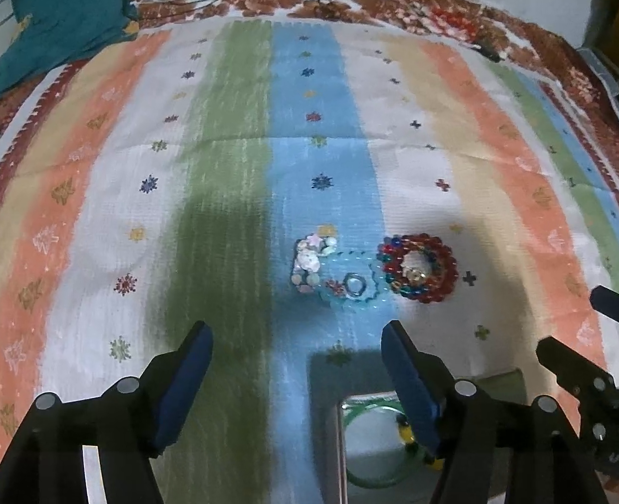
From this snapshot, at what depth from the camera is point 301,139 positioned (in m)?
0.344

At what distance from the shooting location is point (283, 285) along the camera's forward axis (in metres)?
0.260

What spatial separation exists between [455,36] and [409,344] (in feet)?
2.776

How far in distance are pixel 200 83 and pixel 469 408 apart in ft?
1.568

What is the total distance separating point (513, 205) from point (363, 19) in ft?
1.800

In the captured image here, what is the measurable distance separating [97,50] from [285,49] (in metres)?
0.424

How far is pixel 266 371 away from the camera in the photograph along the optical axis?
0.730 ft

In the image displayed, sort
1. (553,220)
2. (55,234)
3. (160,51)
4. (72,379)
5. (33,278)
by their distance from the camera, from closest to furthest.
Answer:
(72,379), (33,278), (55,234), (553,220), (160,51)

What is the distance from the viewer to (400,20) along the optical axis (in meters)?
0.578

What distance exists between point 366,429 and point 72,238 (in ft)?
1.095

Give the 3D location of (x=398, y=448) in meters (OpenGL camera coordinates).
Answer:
(0.071, -0.153, -0.198)

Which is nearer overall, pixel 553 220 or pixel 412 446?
pixel 412 446

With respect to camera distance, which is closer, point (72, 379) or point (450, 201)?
point (72, 379)

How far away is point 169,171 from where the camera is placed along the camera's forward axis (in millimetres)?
303

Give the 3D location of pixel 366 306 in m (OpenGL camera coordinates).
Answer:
(0.050, -0.047, -0.261)

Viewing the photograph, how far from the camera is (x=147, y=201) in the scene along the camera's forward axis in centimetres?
28.3

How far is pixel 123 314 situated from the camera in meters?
0.227

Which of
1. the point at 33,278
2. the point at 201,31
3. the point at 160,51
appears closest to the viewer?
the point at 33,278

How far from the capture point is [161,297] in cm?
23.9

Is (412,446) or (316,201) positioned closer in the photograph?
(412,446)

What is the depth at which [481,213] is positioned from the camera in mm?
321

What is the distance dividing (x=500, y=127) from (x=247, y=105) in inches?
16.23

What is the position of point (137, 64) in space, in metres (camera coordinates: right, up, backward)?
(-0.305, 0.336, -0.410)
